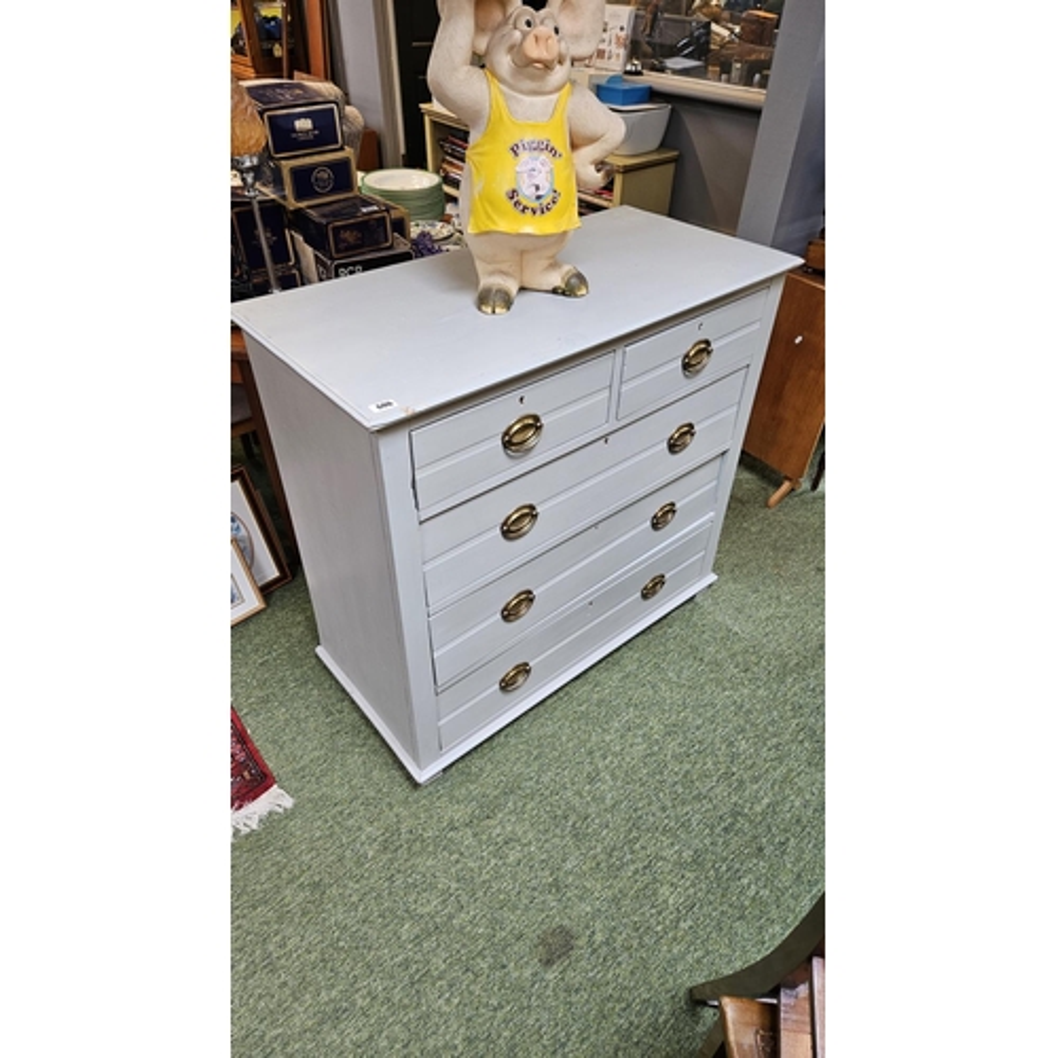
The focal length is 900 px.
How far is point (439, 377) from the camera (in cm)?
139.3
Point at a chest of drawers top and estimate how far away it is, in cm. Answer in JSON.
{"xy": [447, 333], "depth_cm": 151.0}
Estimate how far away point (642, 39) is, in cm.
287.0
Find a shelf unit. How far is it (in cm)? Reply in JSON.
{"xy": [627, 168], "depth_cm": 282.8}
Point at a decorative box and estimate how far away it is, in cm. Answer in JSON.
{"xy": [345, 227], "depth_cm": 192.6}
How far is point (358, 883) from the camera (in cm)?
171.6
